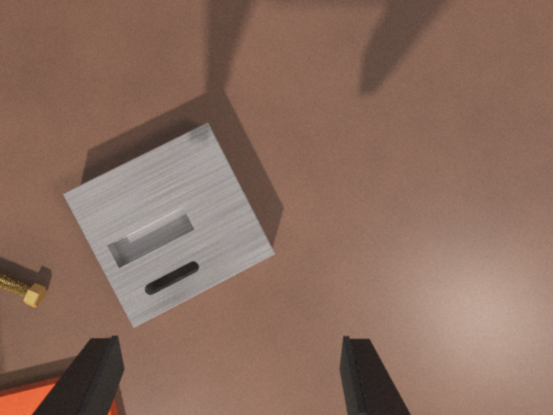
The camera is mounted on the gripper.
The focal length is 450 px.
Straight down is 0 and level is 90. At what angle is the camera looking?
About 5 degrees
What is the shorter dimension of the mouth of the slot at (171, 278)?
About 0.5 cm
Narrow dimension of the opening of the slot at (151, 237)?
About 1.2 cm
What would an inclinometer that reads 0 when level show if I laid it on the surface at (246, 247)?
About 0 degrees
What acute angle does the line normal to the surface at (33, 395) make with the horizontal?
About 90 degrees
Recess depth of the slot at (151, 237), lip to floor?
About 1.0 cm
